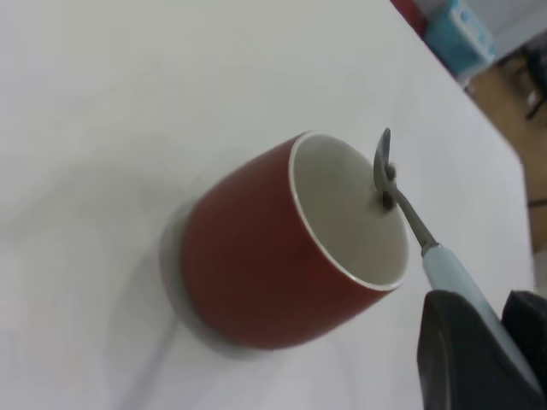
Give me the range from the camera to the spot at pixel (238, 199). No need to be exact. Approx. 227 millimeters
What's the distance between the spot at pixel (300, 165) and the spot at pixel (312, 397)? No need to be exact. Approx. 129 millimeters
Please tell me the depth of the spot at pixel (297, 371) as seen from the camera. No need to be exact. Approx. 288 millimeters
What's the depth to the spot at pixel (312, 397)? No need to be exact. Approx. 287 millimeters
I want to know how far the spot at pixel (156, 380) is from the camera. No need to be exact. Approx. 233 millimeters
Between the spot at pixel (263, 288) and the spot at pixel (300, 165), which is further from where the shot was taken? The spot at pixel (300, 165)
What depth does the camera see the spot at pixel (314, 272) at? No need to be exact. Approx. 209 millimeters
